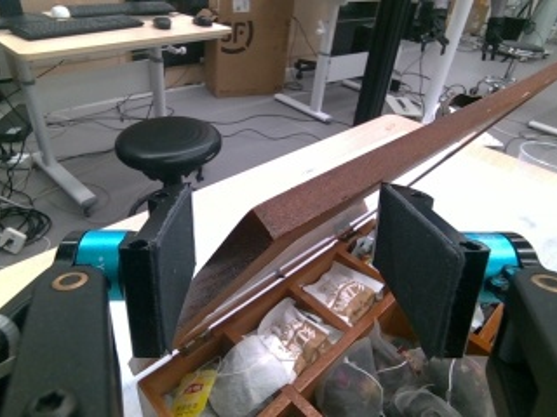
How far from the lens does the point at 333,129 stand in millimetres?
2319

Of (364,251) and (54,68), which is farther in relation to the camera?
(54,68)

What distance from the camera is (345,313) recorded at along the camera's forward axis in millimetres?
282

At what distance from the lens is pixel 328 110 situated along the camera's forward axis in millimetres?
2558

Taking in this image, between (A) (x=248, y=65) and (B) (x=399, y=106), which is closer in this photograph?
(B) (x=399, y=106)

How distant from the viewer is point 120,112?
7.418 feet

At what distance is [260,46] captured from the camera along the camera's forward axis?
2528 mm

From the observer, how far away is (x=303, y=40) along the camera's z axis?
115.34 inches

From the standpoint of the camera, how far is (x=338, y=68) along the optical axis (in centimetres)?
239.2

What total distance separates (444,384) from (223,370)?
13.9 cm

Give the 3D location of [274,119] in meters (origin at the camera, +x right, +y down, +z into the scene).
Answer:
(-0.031, -0.563, 2.377)

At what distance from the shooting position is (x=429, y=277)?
84 mm

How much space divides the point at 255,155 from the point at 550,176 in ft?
5.28

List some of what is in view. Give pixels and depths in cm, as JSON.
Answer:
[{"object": "brown cardboard box", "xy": [248, 44], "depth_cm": 248.6}, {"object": "tea sachet", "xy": [197, 388], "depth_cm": 22.5}]

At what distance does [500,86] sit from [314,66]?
1.49 m

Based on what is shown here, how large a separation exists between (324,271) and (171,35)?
1.26 m

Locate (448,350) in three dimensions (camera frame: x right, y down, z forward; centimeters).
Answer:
(3.6, 3.0, 8.2)

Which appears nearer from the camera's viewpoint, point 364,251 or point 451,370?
point 451,370
